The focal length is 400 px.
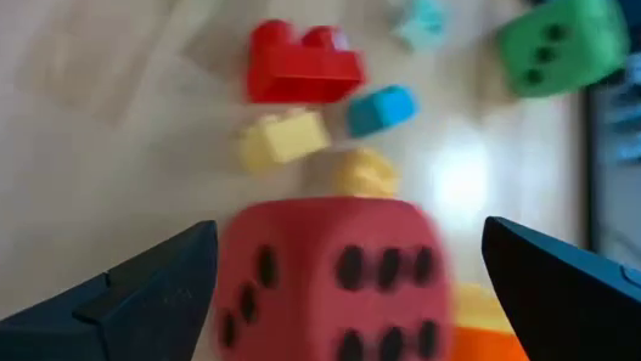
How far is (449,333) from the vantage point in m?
0.168

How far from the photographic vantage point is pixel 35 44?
0.165 m

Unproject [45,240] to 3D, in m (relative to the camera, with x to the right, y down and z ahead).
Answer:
(-0.109, 0.024, 0.157)

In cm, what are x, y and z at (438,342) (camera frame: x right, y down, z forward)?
(4.8, 6.6, 16.3)

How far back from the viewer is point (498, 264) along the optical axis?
0.326 ft

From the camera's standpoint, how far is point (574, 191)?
437 millimetres

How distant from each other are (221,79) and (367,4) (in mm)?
139

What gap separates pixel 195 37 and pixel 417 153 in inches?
6.78

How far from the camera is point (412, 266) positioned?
0.524 feet

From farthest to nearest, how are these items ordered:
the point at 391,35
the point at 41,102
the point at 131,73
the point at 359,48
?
the point at 391,35
the point at 359,48
the point at 131,73
the point at 41,102

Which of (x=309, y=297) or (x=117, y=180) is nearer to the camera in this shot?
(x=309, y=297)

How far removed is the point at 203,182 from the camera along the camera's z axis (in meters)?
0.198

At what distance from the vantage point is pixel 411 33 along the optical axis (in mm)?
294

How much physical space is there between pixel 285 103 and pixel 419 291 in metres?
0.130

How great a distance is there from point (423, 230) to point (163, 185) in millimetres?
120

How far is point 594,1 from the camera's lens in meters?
0.337

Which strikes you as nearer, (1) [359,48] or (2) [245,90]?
(2) [245,90]
